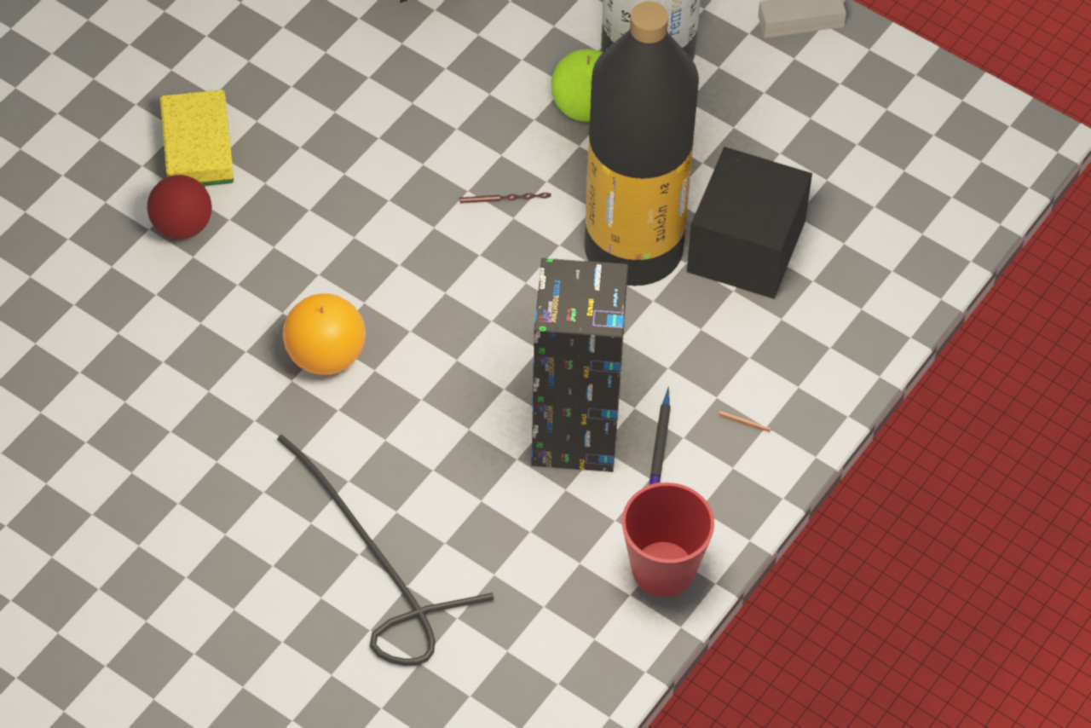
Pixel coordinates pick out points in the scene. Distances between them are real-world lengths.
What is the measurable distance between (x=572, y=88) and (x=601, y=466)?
373 millimetres

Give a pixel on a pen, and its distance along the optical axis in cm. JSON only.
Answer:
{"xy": [660, 440], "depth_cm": 244.6}

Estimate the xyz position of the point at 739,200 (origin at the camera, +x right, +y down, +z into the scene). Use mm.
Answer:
(167, -141, 2506)

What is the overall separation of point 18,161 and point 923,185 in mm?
813

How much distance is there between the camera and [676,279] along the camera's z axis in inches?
100.36

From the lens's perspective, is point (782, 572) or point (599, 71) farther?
point (782, 572)

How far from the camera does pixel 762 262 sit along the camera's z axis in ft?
8.20

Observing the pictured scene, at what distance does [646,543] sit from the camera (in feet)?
7.84

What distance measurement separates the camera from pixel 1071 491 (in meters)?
3.37

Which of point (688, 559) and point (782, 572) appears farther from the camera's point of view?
point (782, 572)

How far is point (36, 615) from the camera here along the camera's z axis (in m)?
2.36

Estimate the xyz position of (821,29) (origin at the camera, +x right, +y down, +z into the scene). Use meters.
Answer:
(0.257, -0.311, 2.707)

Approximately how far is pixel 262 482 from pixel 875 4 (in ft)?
5.26

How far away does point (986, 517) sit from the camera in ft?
10.98

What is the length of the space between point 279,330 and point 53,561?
0.946 feet

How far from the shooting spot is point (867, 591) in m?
3.29

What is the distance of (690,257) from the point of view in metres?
2.53

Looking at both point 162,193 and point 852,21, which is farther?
point 852,21
